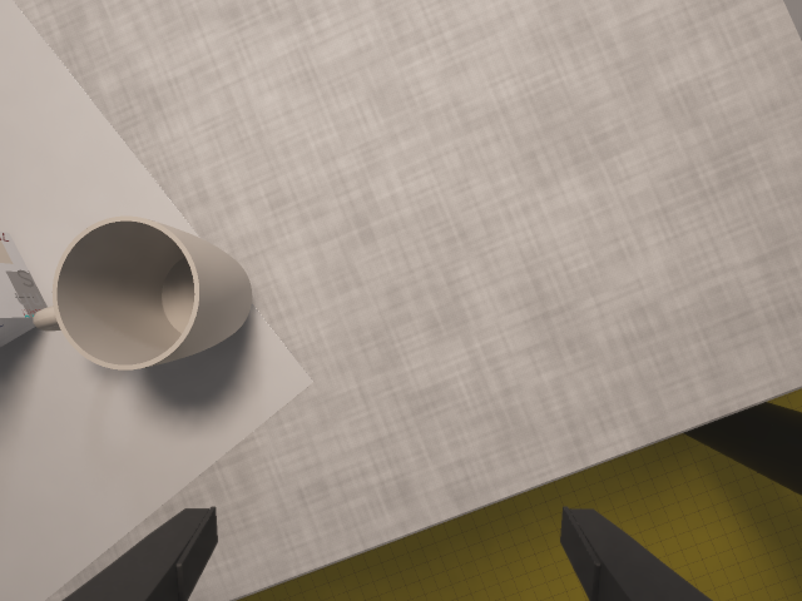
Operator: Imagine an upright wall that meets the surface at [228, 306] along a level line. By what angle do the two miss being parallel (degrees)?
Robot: 4
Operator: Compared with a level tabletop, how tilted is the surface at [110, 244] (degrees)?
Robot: 88
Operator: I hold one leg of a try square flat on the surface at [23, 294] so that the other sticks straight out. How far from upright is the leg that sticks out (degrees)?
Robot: 90
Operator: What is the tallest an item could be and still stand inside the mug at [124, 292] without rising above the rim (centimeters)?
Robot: 7.7
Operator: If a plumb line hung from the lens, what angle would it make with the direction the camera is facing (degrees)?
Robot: 5
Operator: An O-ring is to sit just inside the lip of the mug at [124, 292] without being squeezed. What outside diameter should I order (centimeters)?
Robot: 6.6
